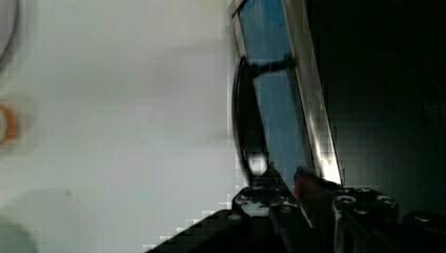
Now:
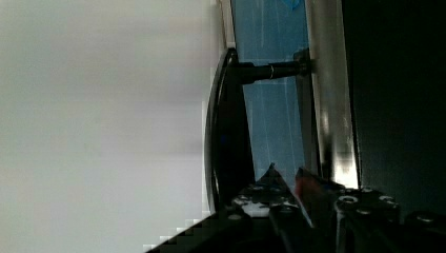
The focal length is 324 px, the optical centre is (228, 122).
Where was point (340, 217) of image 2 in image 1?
on the gripper
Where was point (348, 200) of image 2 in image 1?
on the gripper
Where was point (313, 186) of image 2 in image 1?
on the gripper
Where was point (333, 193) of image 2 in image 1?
on the gripper
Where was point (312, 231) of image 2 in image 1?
on the gripper
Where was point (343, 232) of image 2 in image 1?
on the gripper
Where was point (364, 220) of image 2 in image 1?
on the gripper
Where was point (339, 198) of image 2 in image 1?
on the gripper
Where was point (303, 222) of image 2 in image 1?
on the gripper
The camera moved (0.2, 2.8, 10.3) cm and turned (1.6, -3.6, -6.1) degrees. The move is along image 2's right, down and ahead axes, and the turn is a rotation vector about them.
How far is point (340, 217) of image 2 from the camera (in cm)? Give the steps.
Match in image 1: it moves with the camera, so can't triangulate
Depth by eye ≈ 11.4 cm
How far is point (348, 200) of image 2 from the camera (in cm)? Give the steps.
Match in image 1: it moves with the camera, so can't triangulate
Depth by eye ≈ 12.2 cm
